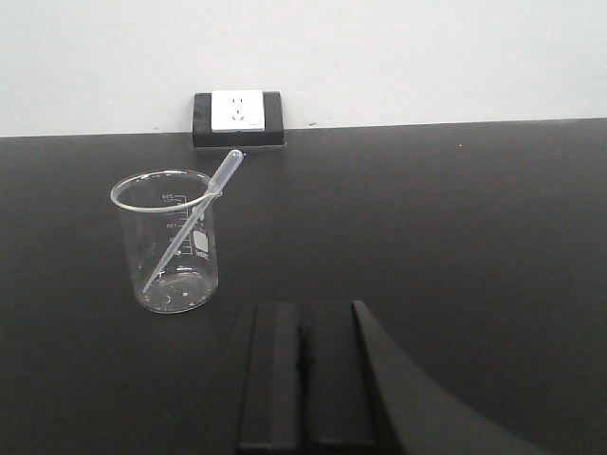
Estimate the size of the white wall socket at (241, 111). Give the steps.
Real size ≈ 8.6 cm
Edge pixels: (211, 111), (264, 111)
Apparent size = 264 − 211 = 53 px
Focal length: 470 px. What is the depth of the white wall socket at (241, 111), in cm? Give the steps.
Distance = focal length × real size / apparent size = 470 × 8.6 / 53 = 76.3 cm
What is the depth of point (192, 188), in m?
0.375
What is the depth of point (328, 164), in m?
0.688
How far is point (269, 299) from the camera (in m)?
0.392
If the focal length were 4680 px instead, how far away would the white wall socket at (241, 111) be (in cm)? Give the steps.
Distance = focal length × real size / apparent size = 4680 × 8.6 / 53 = 759.4 cm
